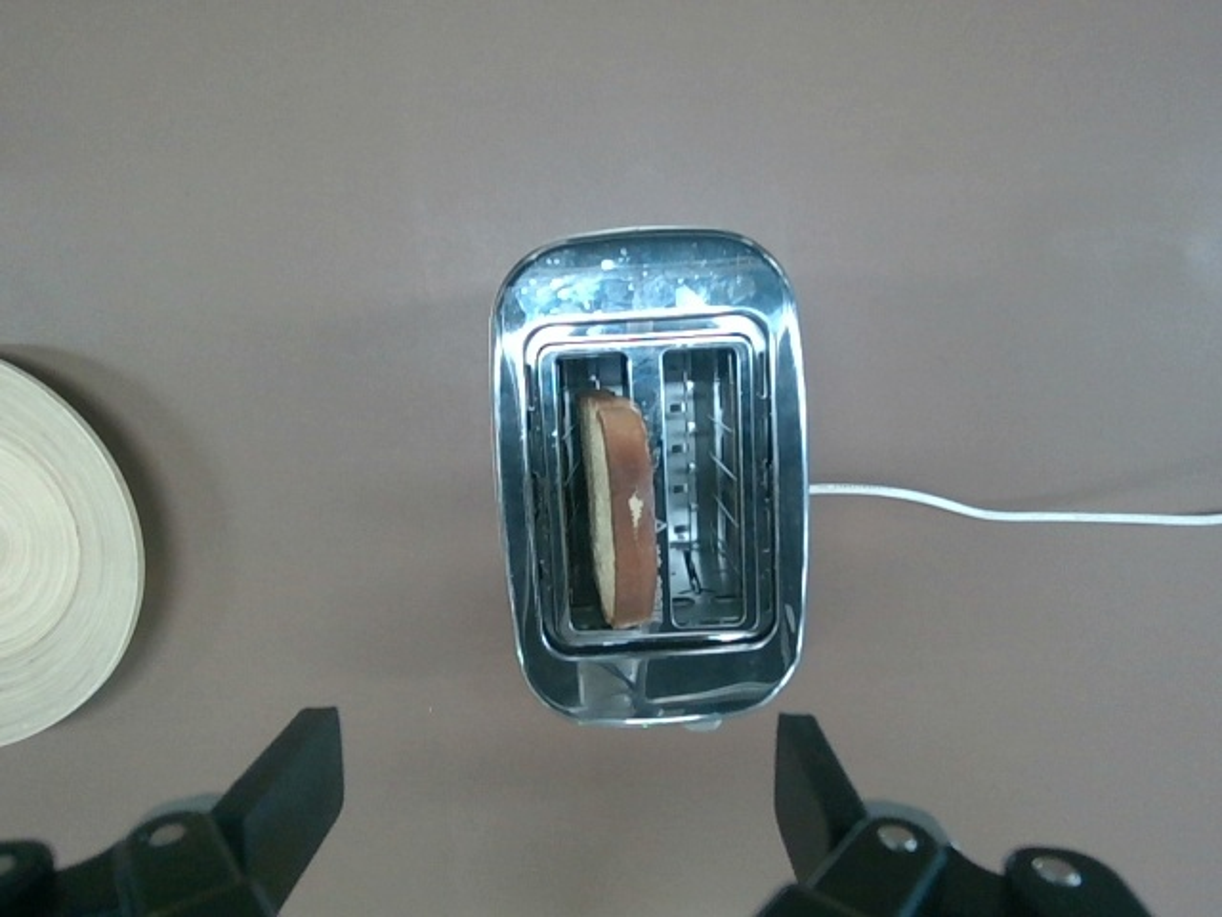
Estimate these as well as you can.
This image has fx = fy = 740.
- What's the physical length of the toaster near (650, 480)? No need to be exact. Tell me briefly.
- Around 25 centimeters, longest side.
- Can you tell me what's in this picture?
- Seen from above, a shiny metal toaster with a slice of bread in one slot sits on a brownish-grey surface, with part of a pale round plate-like object at the left and two black gripper fingers at the bottom.
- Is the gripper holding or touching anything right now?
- No, its jaws are open and not holding anything.
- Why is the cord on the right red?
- It's not red; it's white.
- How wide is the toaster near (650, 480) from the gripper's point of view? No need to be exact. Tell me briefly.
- Approximately 15 centimeters.
